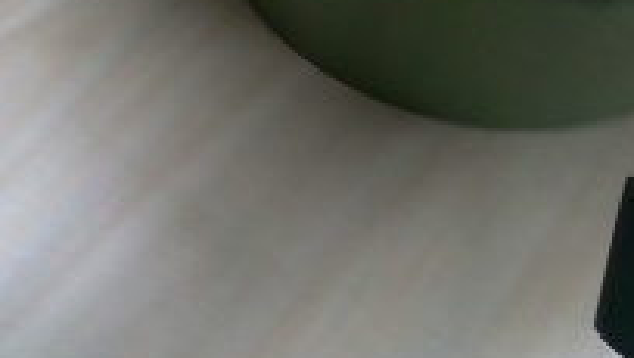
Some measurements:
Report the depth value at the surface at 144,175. Somewhere near 17 cm.
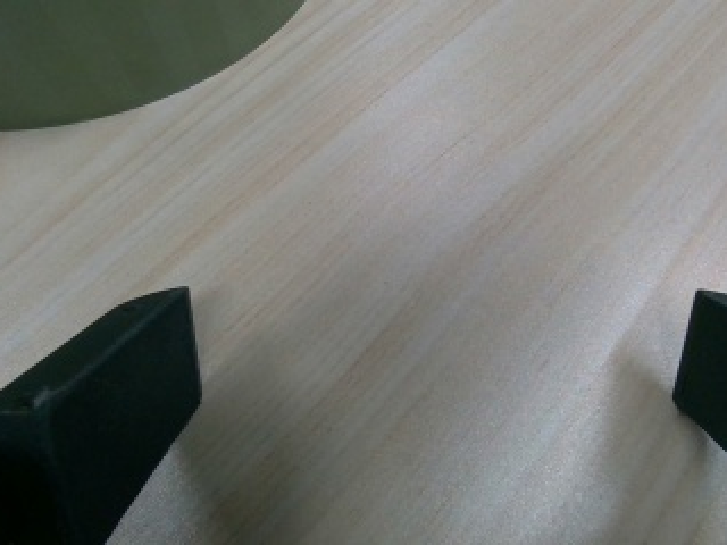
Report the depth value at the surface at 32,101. Somewhere near 13 cm.
